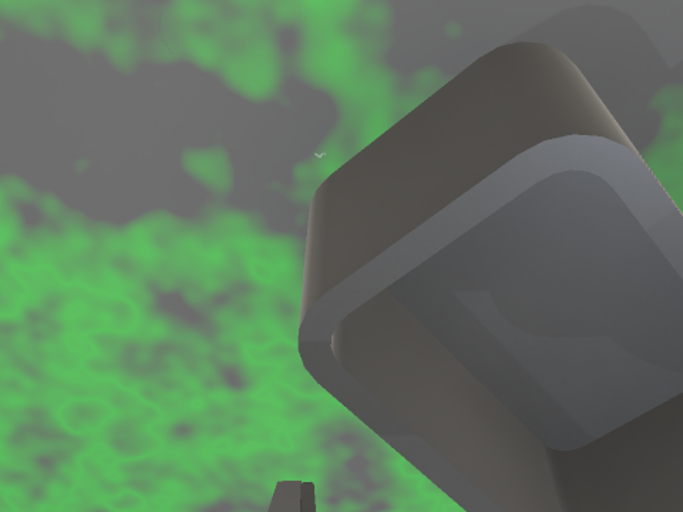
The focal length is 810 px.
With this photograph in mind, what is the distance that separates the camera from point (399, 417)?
0.136 meters

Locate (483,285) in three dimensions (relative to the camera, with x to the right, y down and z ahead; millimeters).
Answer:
(29, 6, 166)

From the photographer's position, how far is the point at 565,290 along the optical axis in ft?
0.548

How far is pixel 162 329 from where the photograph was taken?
177 millimetres

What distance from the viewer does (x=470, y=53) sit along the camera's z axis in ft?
0.473

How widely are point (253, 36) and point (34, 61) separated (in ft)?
0.129

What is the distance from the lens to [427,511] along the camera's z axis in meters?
0.207

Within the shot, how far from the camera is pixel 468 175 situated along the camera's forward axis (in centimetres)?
11.6

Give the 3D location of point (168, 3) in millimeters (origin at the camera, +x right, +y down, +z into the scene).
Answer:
(-29, -43, 140)

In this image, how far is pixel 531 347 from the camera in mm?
175

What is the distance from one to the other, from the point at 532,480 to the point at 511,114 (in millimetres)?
86

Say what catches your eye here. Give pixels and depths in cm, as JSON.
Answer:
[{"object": "tray", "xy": [551, 333], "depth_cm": 17.3}]

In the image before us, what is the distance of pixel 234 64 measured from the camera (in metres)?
0.146

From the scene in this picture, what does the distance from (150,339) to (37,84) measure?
0.059 m
